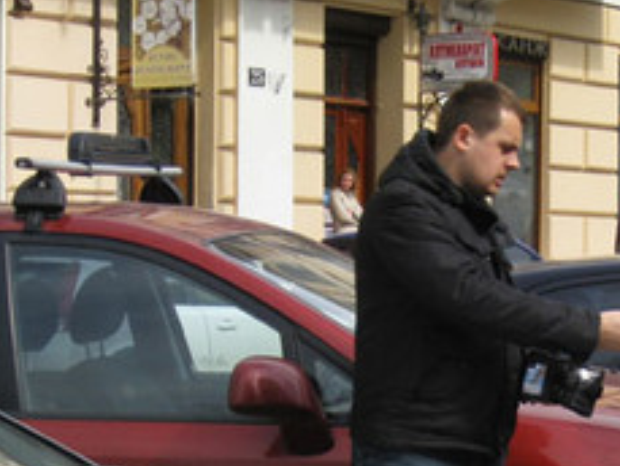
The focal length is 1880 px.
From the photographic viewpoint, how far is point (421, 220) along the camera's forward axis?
468 centimetres

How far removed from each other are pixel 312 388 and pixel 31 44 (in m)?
11.5

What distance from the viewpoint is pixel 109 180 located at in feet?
52.4

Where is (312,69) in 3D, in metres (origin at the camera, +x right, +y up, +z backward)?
(0.03, 1.57, -18.22)

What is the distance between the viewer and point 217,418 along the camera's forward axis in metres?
5.13

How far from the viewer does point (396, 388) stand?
467 cm

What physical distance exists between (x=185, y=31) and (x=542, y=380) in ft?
37.5

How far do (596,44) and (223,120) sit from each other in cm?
611

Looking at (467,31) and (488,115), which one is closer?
(488,115)

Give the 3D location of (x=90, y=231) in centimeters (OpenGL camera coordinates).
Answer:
(-61, 0, -535)

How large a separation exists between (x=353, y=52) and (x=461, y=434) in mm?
14956

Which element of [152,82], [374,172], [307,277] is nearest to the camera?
[307,277]

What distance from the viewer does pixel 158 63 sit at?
631 inches

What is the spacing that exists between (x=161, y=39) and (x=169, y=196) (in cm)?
912

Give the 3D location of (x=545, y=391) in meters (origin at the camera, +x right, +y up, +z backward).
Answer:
(0.60, -0.40, -4.73)

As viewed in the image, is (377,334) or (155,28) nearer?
(377,334)

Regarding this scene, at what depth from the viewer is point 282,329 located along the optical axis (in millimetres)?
5150

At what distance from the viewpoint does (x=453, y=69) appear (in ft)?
59.7

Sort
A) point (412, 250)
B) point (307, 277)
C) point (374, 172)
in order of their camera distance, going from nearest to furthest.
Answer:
point (412, 250), point (307, 277), point (374, 172)

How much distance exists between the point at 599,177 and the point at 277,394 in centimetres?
1746

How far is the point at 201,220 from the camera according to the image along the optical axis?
5.65m

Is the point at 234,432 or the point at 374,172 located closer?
the point at 234,432

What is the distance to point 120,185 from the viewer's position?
646 inches
